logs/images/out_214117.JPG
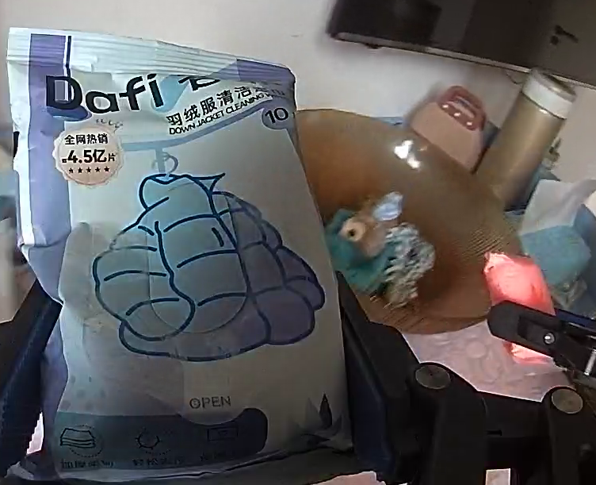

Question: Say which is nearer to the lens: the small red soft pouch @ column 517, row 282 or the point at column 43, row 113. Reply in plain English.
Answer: The point at column 43, row 113, by the look of it.

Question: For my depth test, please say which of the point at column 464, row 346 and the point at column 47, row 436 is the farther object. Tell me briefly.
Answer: the point at column 464, row 346

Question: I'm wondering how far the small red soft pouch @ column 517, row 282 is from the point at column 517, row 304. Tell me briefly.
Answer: Looks like 2.2 centimetres.

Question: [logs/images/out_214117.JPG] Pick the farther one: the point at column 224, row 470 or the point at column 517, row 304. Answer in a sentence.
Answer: I'd go with the point at column 517, row 304.

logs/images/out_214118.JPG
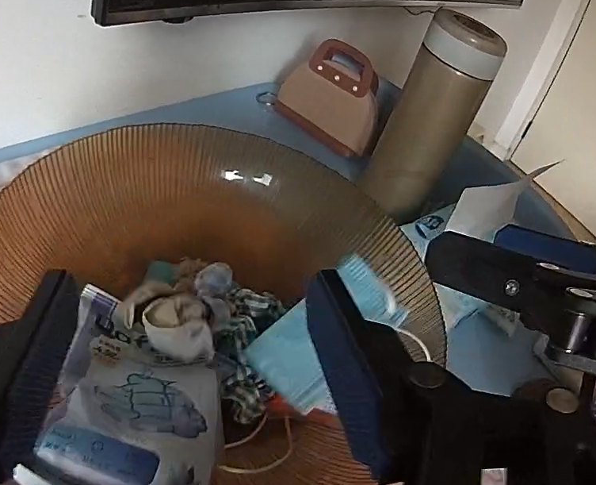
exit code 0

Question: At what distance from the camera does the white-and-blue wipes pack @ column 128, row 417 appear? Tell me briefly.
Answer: Depth: 16.1 centimetres.

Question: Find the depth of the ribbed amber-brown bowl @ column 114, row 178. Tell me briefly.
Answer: 30.3 centimetres, roughly.

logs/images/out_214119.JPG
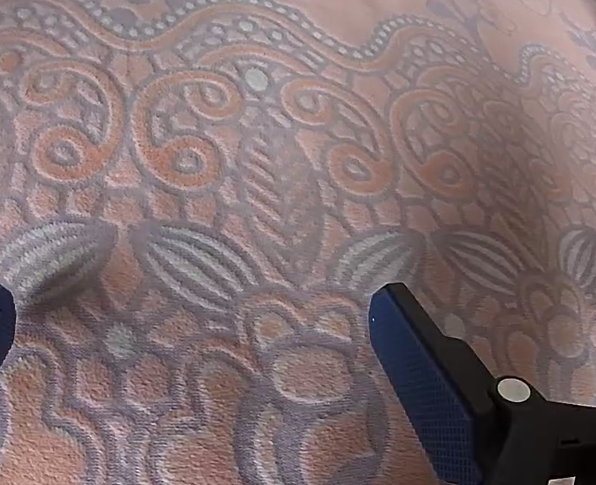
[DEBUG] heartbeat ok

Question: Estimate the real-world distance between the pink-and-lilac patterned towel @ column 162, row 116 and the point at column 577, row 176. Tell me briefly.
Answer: Around 19.3 centimetres, point to point.

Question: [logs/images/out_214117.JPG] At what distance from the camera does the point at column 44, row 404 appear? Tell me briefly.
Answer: 7.8 centimetres, roughly.

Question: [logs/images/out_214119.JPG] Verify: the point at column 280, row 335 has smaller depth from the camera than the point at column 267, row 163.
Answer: Yes.

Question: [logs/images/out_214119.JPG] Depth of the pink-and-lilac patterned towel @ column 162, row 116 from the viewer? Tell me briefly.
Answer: Estimated at 15.8 centimetres.

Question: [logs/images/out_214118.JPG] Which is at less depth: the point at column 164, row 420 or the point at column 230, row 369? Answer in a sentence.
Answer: Pretty sure it's the point at column 164, row 420.

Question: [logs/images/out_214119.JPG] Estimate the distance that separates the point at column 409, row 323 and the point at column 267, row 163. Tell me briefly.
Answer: 8.2 centimetres or so.

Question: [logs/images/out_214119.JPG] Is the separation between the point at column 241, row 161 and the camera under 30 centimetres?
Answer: Yes.

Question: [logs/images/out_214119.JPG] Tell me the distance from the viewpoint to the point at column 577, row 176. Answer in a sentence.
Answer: Its depth is about 20.9 centimetres.

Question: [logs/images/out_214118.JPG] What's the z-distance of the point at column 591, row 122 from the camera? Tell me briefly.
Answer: About 212.7 centimetres.

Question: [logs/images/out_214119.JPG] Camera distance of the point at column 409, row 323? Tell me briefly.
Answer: About 10.2 centimetres.

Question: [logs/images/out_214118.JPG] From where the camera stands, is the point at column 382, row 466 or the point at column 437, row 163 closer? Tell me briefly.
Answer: the point at column 382, row 466

